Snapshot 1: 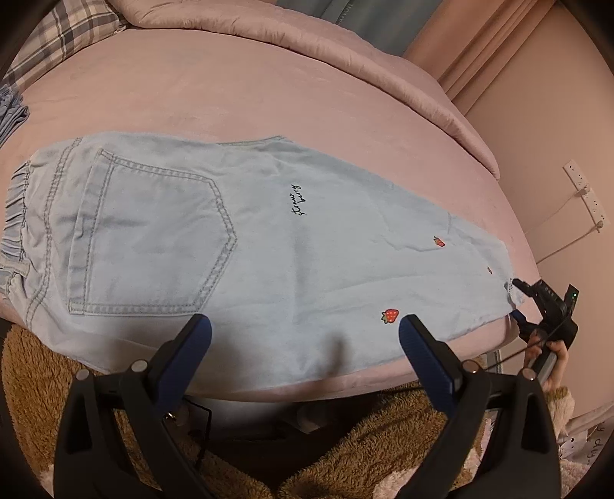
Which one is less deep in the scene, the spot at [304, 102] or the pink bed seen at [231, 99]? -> The pink bed seen at [231, 99]
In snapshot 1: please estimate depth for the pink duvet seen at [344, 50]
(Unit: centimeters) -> 48.2 cm
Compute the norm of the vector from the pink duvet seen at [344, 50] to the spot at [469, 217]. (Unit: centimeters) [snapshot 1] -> 55.5 cm
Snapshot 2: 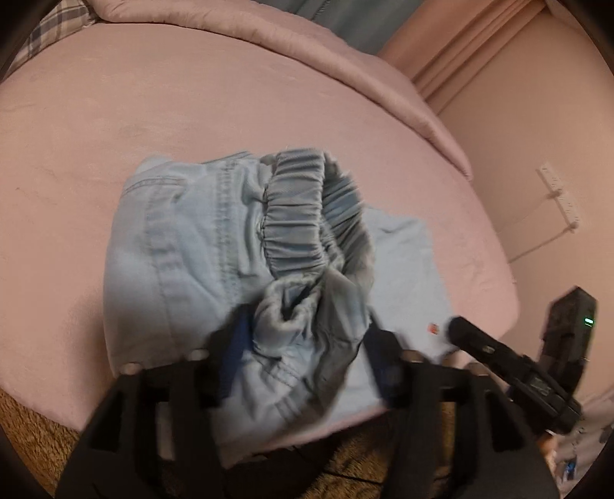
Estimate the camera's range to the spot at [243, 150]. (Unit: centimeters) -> 19.8 cm
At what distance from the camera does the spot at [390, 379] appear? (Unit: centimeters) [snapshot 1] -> 15.8 cm
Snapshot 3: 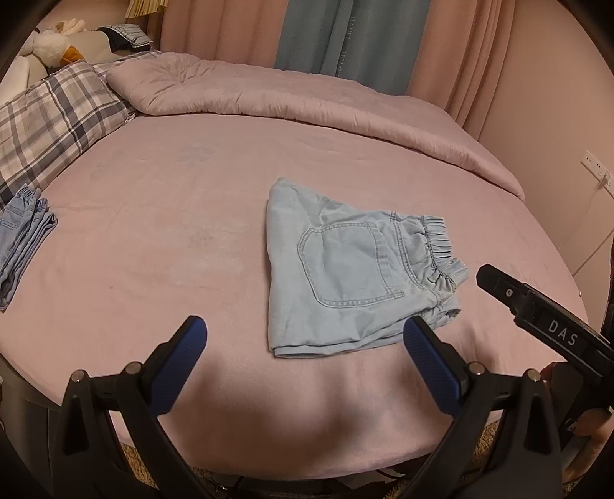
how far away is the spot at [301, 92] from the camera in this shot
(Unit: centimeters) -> 66.2 cm
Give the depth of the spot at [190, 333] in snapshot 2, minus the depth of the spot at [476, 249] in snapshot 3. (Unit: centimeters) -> -25.0 cm
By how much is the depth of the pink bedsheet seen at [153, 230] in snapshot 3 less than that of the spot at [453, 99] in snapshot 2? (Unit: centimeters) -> 100.7 cm
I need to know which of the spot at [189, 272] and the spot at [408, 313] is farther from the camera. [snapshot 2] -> The spot at [408, 313]
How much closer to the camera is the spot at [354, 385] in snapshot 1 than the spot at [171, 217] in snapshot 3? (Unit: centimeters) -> 12.6 cm
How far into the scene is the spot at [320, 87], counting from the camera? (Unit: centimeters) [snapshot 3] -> 83.3 cm
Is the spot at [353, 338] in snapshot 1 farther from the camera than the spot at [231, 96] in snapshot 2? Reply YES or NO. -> NO
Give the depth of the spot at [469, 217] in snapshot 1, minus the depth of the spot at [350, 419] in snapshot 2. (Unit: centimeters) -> 24.2 cm
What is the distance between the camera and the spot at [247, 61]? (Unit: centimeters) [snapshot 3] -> 100.5 cm
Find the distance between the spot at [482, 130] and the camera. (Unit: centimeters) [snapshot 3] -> 124.0 cm
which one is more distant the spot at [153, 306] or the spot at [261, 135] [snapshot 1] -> The spot at [261, 135]
